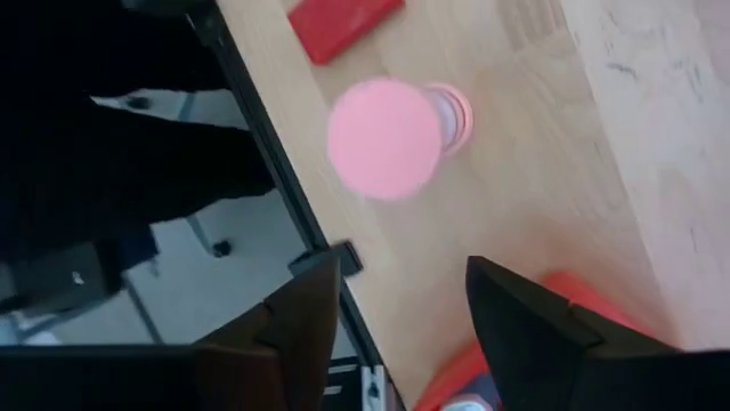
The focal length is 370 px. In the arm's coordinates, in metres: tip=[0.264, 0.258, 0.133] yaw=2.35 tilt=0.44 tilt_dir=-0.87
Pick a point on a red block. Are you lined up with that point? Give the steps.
Red block: pixel (331, 22)
Spot straight below the gripper: (477, 177)
Error right in the picture ~ -0.084 m
Error up in the picture ~ 0.084 m
Picture right, in the arm's axes = (cos(yaw), sin(yaw)) = (cos(2.35), sin(2.35)) = (-0.703, 0.711)
Picture up, in the arm's axes = (-sin(yaw), cos(yaw)) = (-0.711, -0.703)
Move = error right * picture right + error up * picture up = -0.084 * (-0.703, 0.711) + 0.084 * (-0.711, -0.703) = (-0.001, -0.119) m
Goal = tip + move = (0.264, 0.258) + (-0.001, -0.119) = (0.263, 0.139) m
Length of the move = sqrt((-0.001)**2 + (-0.119)**2) = 0.119 m
Lined up (within 0.02 m)? 0.119 >= 0.02, so no
